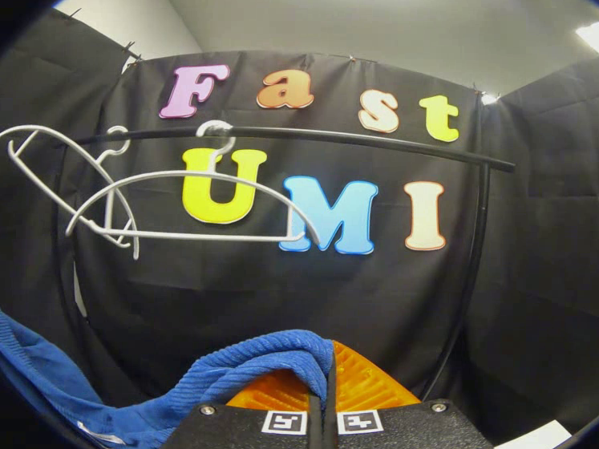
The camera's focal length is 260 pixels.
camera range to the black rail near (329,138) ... 31.2 centimeters
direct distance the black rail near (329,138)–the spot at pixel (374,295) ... 79.8 centimeters
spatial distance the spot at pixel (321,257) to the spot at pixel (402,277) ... 33.5 centimeters
